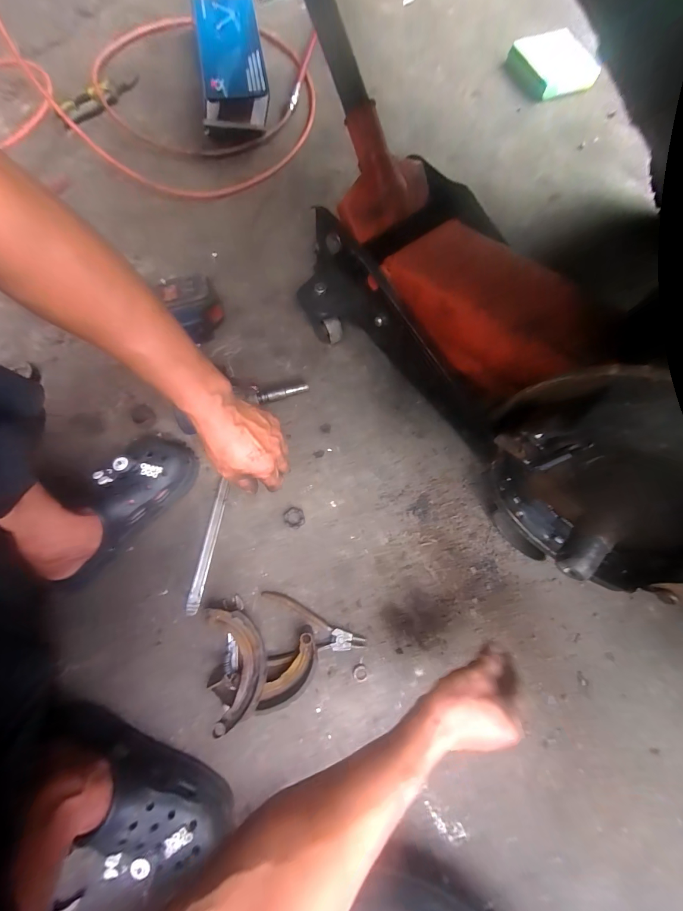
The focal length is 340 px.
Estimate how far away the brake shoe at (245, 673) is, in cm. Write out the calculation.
Edge pixels: (217, 607), (224, 735)
Physical size parallel to the image plane ≈ 16.7 cm
Size in the image = sqrt((224 - 217)^2 + (735 - 607)^2) = 128 px
Distance from the camera = focal length * physical size / size in the image = 340 * 16.7 / 128 = 44.4 cm
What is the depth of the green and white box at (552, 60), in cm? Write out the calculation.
Edge pixels: (508, 76), (592, 54)
Physical size parallel to the image plane ≈ 19.2 cm
Size in the image = sqrt((592 - 508)^2 + (76 - 54)^2) = 87 px
Distance from the camera = focal length * physical size / size in the image = 340 * 19.2 / 87 = 75.0 cm
